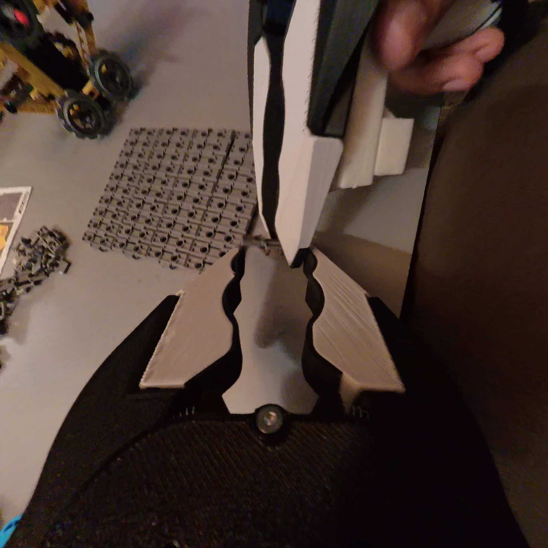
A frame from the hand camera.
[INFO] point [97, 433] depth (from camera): 53 millimeters
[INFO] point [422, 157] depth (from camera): 148 millimeters
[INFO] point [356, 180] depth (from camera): 103 millimeters
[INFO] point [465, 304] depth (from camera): 109 millimeters
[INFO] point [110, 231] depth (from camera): 197 millimeters
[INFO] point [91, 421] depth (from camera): 55 millimeters
